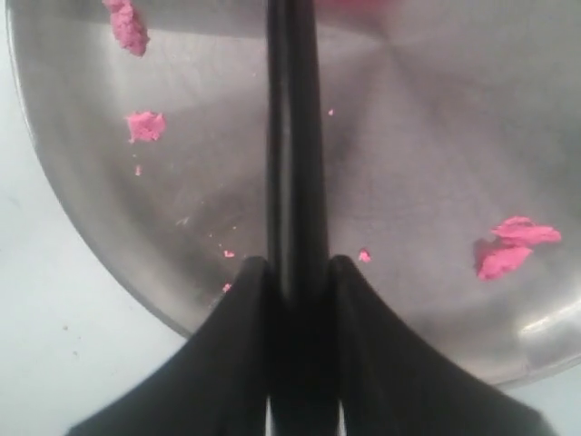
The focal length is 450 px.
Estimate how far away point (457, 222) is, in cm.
16.6
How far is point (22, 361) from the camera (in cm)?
19.4
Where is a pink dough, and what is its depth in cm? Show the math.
Position in the image: (130, 31)
Edge pixels: (112, 31), (142, 21)
Apparent size = √((142 − 112)² + (31 − 21)²) = 32 px
True size ≈ 1.1 cm
Depth = focal length × true size ÷ apparent size = 450 × 1.1 ÷ 32 = 15.5 cm
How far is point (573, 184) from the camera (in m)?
0.160
